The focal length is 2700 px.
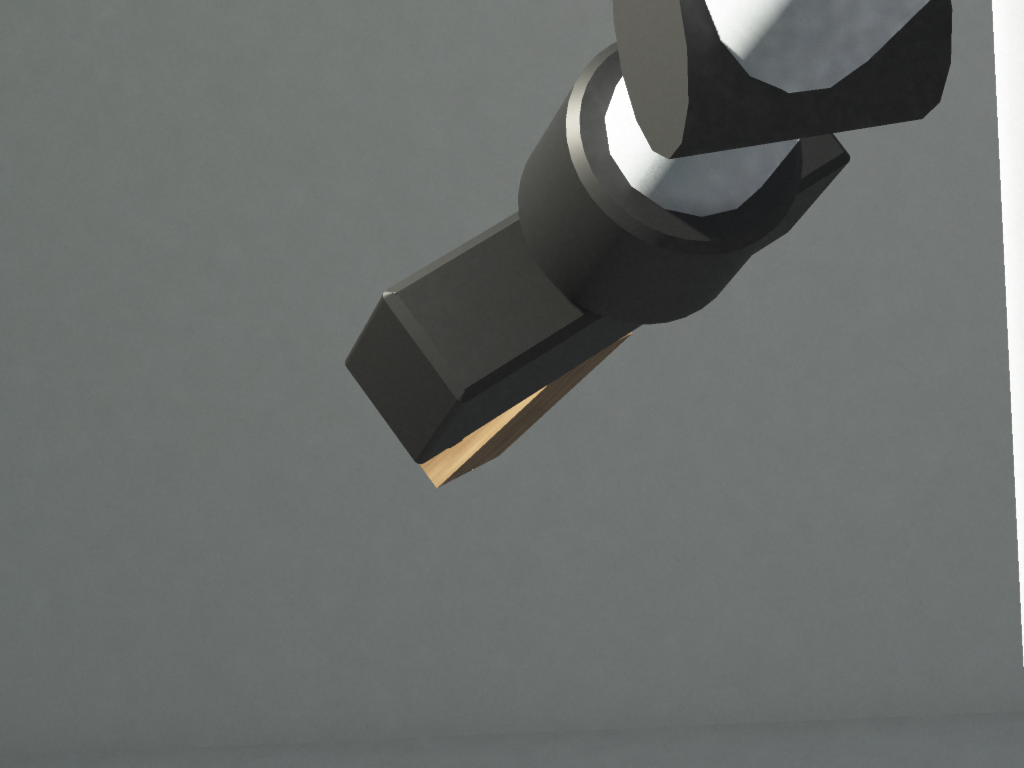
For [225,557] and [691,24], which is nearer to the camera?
[691,24]

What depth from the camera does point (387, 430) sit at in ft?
11.97

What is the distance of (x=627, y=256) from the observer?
29.62 inches

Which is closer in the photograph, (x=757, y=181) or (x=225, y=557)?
(x=757, y=181)

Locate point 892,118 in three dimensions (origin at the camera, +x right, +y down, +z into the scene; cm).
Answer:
(9.8, -6.8, 69.4)

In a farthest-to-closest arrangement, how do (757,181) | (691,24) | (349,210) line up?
(349,210) → (757,181) → (691,24)

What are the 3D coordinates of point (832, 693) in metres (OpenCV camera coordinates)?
(0.434, 0.419, 3.649)

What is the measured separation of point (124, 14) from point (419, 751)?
107.7 cm

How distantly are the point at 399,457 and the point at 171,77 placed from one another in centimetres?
59.3

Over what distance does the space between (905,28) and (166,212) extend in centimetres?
300.2

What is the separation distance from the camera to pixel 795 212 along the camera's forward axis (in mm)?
857

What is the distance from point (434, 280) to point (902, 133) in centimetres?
271.4

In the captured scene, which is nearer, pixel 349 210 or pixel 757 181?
pixel 757 181

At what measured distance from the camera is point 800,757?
139.69 inches

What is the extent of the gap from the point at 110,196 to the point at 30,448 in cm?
38.4

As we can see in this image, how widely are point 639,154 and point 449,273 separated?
79 mm

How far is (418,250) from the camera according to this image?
357.3cm

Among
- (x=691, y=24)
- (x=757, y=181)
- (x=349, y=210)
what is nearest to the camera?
(x=691, y=24)

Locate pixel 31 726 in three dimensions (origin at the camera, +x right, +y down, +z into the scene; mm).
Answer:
(-687, 490, 3857)

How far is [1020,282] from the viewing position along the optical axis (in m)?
0.42

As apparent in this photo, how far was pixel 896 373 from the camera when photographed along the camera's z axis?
11.530 feet

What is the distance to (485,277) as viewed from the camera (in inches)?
30.90

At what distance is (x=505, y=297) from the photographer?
0.78 m
